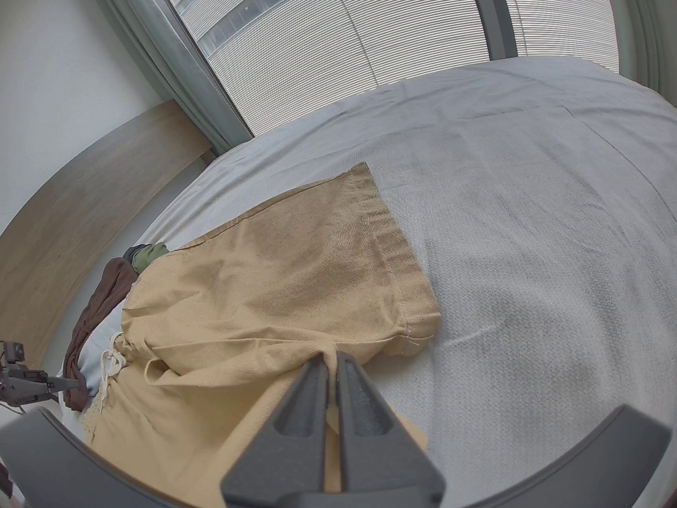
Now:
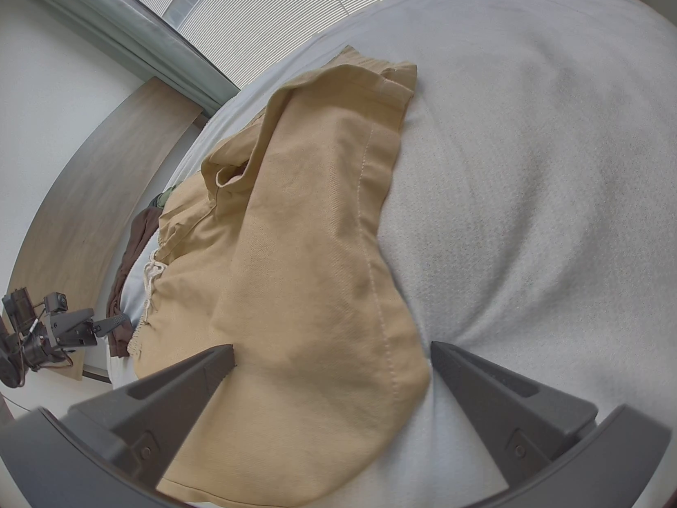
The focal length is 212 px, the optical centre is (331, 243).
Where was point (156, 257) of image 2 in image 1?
[116, 345]
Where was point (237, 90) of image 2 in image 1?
[249, 137]
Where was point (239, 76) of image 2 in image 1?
[256, 122]
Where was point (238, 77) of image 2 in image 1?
[255, 123]
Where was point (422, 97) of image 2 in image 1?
[428, 378]
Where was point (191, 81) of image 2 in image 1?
[207, 116]
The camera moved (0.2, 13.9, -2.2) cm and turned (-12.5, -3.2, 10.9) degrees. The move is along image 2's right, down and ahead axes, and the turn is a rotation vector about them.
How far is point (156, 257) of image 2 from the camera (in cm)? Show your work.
Match in image 1: (116, 345)
Lens distortion: too large to triangulate
Depth ~ 29.2 cm
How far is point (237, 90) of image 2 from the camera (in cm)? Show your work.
Match in image 1: (249, 137)
Lens distortion: too large to triangulate
Depth ~ 98.7 cm
